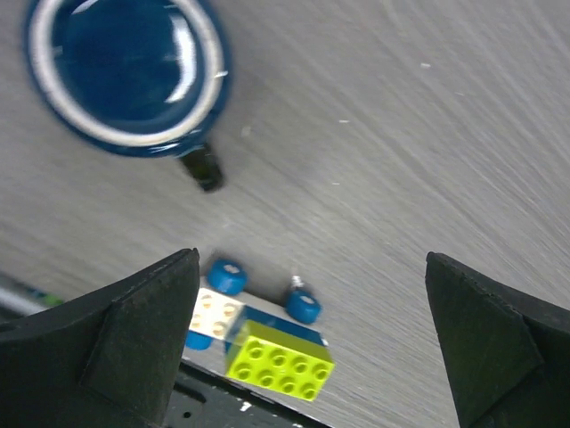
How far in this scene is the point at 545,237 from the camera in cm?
33.7

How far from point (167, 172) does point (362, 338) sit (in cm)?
20.8

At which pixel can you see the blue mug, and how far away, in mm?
(127, 76), 166 mm

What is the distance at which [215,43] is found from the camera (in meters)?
0.168

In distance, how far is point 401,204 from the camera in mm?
300

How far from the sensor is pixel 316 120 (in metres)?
0.270

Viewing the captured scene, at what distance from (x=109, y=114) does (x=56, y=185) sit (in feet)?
0.362

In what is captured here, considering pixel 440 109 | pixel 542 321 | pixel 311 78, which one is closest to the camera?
pixel 542 321

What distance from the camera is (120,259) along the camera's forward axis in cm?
27.2

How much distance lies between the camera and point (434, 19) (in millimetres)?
264

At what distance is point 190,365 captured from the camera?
1.018ft

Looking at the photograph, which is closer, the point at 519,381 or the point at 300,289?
the point at 519,381

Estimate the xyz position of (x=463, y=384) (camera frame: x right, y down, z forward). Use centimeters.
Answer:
(5.3, 5.1, 10.9)

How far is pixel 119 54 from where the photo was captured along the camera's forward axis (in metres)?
0.164

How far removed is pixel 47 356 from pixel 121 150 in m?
0.125

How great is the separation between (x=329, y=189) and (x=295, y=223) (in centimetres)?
3.6

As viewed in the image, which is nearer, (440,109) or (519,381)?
(519,381)

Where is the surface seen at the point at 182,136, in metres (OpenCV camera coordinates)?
(-0.046, -0.035, 0.178)
